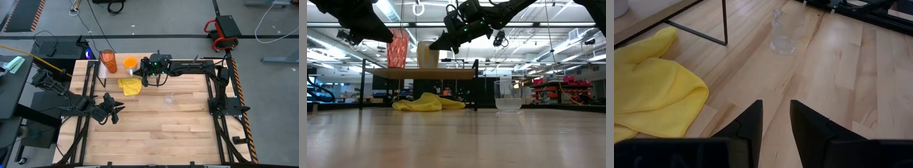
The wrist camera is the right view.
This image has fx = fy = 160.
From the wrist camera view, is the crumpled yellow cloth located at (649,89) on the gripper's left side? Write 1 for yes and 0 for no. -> 1
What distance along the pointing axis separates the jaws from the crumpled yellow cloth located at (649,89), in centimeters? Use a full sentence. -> Measured along the approach axis, the fingertips are short of the crumpled yellow cloth located at (649,89) by 15.0 cm.
